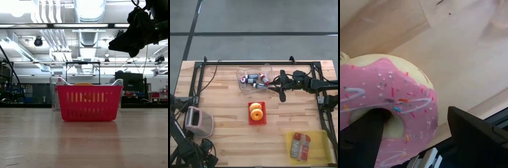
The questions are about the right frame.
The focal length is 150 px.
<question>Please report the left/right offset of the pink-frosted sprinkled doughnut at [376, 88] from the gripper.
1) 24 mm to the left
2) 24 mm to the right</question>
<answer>1) 24 mm to the left</answer>
